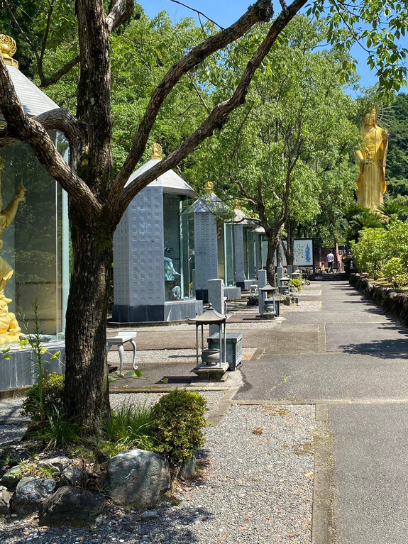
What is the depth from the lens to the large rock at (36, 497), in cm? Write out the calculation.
Edge pixels: (14, 491), (54, 491)
Physical size parallel to the image plane: about 26.1 cm
Size in pixels = 54 - 14 = 40 px
Focal length: about 590 px
Depth = focal length * physical size / size in pixels = 590 * 26.1 / 40 = 385.0 cm
